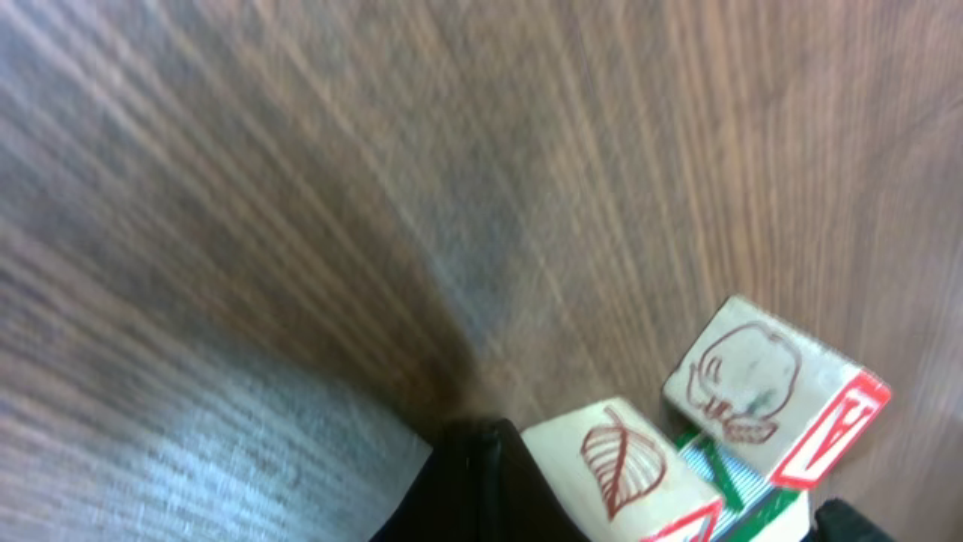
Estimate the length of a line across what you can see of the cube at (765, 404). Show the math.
Actual span ≈ 2.8 cm
Endpoints: (732, 449), (814, 341)
Apparent span = √((814 - 732)² + (449 - 341)²) = 136 px
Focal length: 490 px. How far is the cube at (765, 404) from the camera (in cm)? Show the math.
Depth = focal length · actual span / apparent span = 490 · 2.8 / 136 = 10.1 cm
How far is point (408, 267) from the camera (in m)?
0.073
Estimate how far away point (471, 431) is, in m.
0.096
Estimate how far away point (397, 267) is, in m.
0.072
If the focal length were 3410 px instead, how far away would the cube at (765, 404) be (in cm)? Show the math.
Depth = focal length · actual span / apparent span = 3410 · 2.8 / 136 = 70.2 cm
